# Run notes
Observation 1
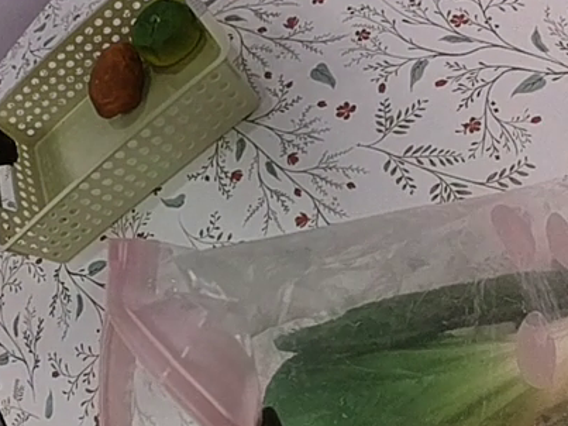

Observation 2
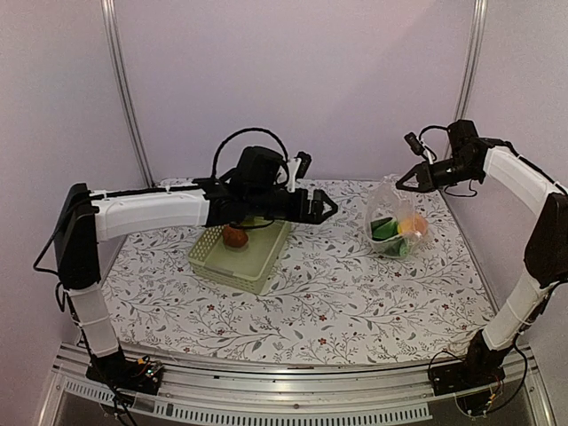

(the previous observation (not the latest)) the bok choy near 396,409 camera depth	0.256 m
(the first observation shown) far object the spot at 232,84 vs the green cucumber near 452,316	the spot at 232,84
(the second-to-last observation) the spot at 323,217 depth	0.373 m
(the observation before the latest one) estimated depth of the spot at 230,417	0.086 m
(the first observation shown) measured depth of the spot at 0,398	0.442 m
